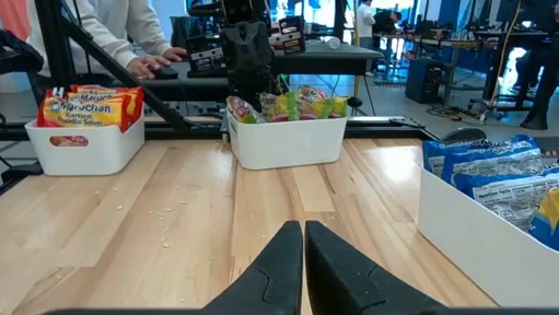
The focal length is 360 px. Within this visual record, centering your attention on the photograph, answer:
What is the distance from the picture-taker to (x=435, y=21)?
4.41 meters

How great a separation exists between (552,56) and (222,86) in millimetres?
4125

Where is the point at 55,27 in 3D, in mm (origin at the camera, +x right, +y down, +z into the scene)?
(-412, -238, 644)

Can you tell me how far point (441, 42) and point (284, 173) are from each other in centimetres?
415.1

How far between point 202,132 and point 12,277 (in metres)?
0.46

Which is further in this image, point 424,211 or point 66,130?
point 66,130

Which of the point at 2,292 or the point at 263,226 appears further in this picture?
the point at 263,226

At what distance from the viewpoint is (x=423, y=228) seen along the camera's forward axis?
0.42 metres

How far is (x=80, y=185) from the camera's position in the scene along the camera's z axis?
52.3cm

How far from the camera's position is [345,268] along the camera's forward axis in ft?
0.24

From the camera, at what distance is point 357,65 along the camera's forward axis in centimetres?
101.8

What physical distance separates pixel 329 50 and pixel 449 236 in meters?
0.78

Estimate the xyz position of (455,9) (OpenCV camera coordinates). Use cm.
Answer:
(206.8, -173.8, 424.6)

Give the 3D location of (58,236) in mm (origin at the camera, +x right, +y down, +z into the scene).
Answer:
(-256, 92, 397)

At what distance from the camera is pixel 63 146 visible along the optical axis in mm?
526

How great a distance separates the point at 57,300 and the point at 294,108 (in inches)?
16.30

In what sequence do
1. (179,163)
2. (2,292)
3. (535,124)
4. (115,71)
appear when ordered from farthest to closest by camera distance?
(535,124) → (115,71) → (179,163) → (2,292)

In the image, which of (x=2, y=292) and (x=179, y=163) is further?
(x=179, y=163)

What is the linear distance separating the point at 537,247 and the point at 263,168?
0.40 meters

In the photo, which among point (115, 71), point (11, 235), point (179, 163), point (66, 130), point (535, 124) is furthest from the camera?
point (535, 124)

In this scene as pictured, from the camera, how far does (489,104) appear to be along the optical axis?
4.03 m

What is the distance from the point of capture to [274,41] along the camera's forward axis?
582 mm

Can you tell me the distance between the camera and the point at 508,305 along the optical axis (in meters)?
0.31
